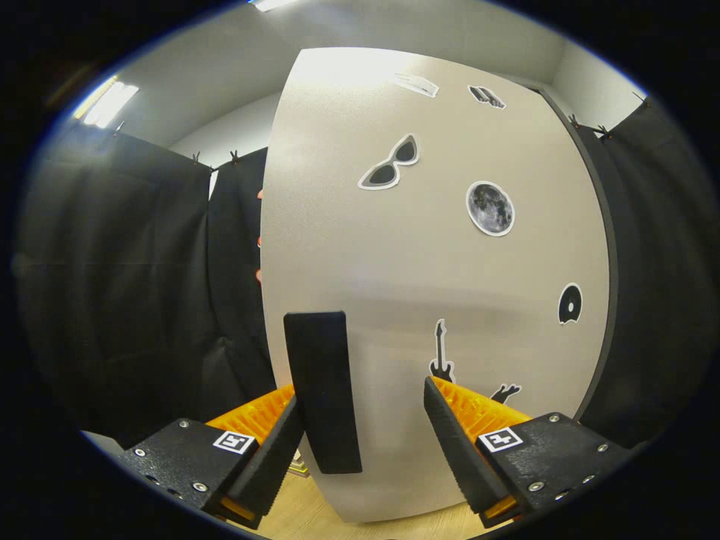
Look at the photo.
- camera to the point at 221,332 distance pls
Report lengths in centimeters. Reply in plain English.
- About 94.8 cm from the camera.
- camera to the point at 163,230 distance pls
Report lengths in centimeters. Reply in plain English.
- About 77.1 cm from the camera.
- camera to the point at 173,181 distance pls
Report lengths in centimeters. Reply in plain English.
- About 80.4 cm from the camera.
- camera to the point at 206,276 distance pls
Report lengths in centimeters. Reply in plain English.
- About 96.1 cm from the camera.
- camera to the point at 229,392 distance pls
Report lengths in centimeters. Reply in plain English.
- About 85.4 cm from the camera.
